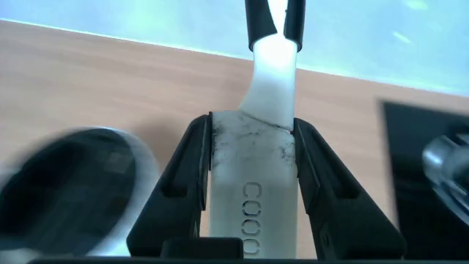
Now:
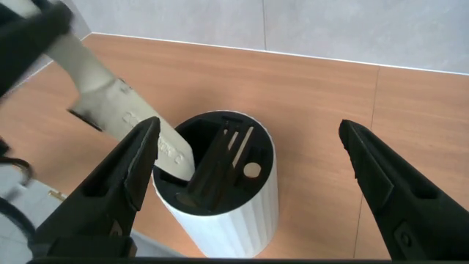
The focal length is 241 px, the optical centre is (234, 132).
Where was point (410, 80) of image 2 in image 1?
[333, 90]
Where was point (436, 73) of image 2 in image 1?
[355, 84]
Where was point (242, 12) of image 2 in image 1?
[168, 12]
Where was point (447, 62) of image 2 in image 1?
[364, 75]
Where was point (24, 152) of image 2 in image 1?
out of view
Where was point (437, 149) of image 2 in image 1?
[353, 160]
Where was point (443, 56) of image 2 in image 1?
[360, 68]
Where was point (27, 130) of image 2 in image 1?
out of view
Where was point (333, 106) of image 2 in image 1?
hidden
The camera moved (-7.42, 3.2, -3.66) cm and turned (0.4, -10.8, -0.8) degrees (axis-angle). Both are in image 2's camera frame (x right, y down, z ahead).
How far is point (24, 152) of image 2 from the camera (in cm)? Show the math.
In image 1: out of view, so can't triangulate
Depth ≈ 67.3 cm
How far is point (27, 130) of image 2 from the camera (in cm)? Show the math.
In image 1: out of view, so can't triangulate
Depth ≈ 73.8 cm
